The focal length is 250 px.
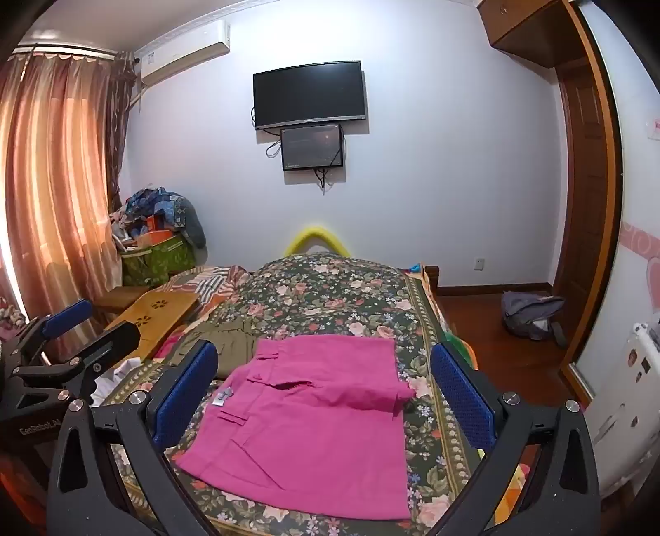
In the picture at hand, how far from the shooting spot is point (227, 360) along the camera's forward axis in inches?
20.78

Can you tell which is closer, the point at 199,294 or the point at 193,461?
the point at 193,461

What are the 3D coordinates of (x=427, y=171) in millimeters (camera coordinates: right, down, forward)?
(709, -687, 1516)

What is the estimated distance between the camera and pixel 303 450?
285 mm

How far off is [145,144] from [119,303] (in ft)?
4.80

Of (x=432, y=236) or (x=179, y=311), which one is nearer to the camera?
(x=179, y=311)

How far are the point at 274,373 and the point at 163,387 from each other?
43.2 centimetres

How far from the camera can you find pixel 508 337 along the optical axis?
4.119ft

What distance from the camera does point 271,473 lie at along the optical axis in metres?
0.24

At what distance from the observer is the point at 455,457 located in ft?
0.95

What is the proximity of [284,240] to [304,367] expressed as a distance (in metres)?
1.41

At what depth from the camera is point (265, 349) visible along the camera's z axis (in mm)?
551

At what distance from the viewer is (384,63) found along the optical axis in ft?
4.08

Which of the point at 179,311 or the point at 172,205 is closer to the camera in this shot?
the point at 179,311

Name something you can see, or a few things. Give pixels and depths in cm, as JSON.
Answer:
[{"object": "olive garment", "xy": [223, 346], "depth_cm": 56.9}, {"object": "grey bag", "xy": [532, 313], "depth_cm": 112.4}]

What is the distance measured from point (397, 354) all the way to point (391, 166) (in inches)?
53.72

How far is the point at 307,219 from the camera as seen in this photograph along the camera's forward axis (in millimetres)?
1741

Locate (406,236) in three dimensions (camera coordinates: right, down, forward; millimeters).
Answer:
(584, -255, 1708)
